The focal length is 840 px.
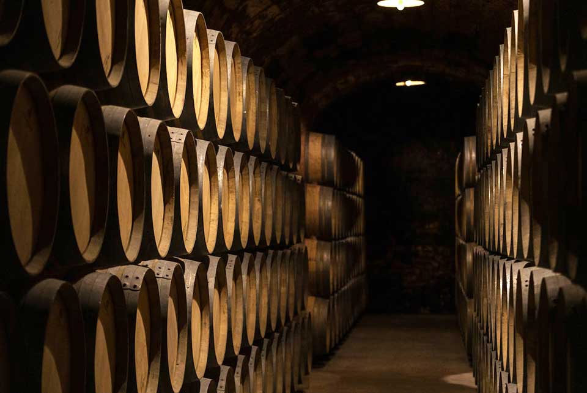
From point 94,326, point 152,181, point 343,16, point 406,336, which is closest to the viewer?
point 94,326

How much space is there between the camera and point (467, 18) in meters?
10.8

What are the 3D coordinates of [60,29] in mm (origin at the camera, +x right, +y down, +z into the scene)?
(-709, -509, 2570)

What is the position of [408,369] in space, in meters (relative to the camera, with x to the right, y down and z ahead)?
(1.34, 2.00, 9.78)

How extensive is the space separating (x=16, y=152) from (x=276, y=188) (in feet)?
14.3

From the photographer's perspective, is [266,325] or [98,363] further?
[266,325]

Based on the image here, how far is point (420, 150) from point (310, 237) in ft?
24.8

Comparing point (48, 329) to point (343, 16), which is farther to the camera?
point (343, 16)

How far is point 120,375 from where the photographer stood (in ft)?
10.1

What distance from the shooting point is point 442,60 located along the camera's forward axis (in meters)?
13.9

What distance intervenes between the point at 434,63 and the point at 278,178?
327 inches

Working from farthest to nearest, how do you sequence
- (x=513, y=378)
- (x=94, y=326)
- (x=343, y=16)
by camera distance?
1. (x=343, y=16)
2. (x=513, y=378)
3. (x=94, y=326)

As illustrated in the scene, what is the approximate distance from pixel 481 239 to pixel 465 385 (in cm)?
205

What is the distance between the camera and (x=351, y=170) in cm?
1295

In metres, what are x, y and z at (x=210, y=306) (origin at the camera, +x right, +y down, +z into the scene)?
(-0.45, 0.60, 4.59)

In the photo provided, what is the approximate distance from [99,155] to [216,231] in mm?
1945

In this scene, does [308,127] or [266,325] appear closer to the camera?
[266,325]

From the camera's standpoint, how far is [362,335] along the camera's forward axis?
13.1 meters

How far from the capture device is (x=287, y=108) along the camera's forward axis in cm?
729

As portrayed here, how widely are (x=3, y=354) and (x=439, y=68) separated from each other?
12993 mm

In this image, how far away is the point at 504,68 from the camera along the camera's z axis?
4906 millimetres

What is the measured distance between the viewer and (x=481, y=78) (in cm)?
1400

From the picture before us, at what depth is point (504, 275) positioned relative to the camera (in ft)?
15.4
